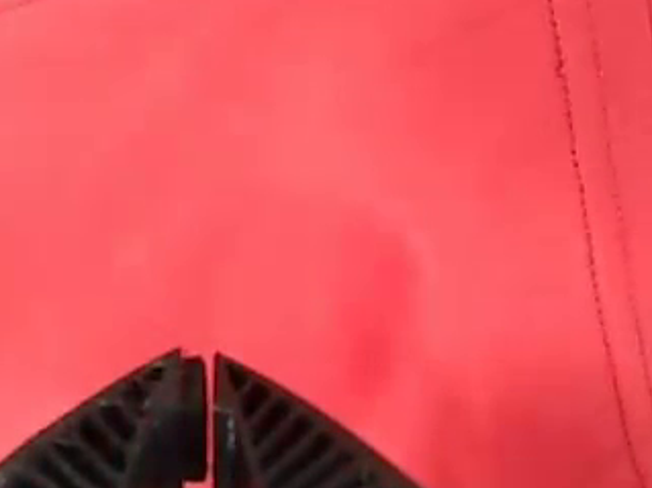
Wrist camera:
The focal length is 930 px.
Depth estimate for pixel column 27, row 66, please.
183 millimeters
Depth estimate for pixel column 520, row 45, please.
183 millimeters
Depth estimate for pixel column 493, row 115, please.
186 millimeters
